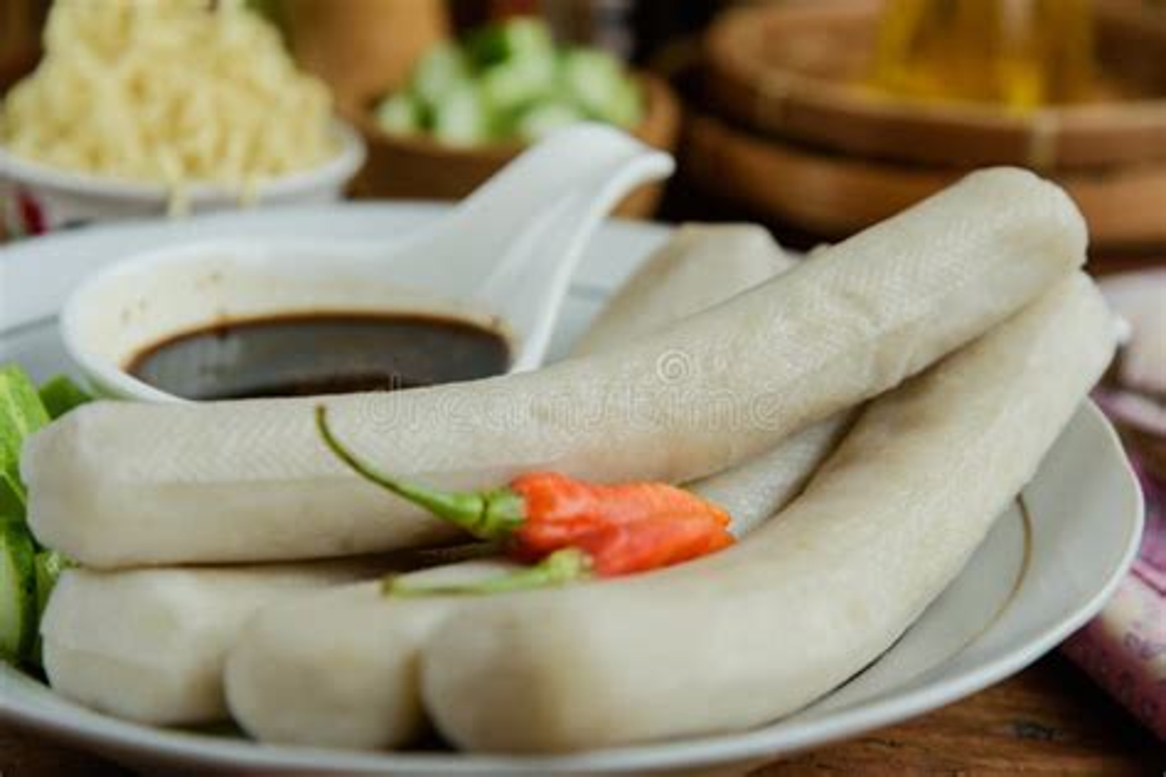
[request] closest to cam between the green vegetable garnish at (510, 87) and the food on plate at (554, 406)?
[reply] food on plate
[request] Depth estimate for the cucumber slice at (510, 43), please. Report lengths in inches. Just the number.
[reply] 32.1
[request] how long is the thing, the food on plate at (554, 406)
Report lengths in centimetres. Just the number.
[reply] 19.1
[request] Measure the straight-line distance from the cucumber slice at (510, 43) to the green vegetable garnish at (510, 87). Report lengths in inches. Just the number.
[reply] 1.1
